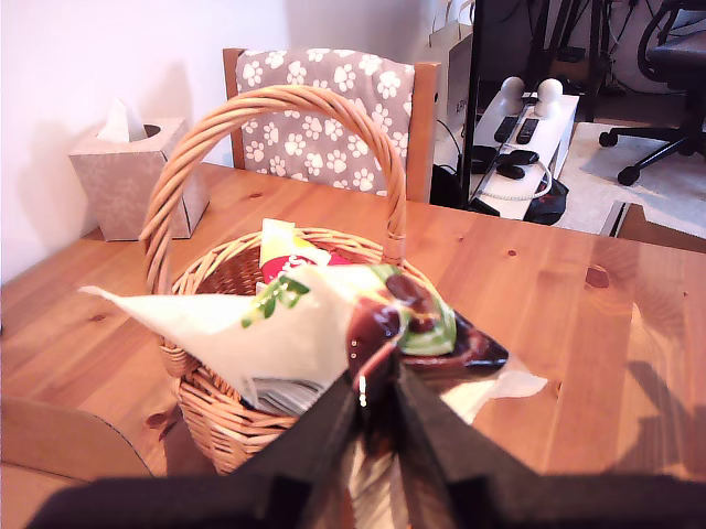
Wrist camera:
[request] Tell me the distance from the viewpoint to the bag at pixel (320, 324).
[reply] about 144 millimetres
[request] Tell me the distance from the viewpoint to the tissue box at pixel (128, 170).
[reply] about 577 millimetres
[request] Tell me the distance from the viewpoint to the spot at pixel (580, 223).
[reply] about 1725 millimetres
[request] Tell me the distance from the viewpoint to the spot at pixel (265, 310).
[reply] about 154 millimetres
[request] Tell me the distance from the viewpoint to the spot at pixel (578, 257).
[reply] about 557 millimetres
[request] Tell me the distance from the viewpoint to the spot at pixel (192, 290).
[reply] about 364 millimetres
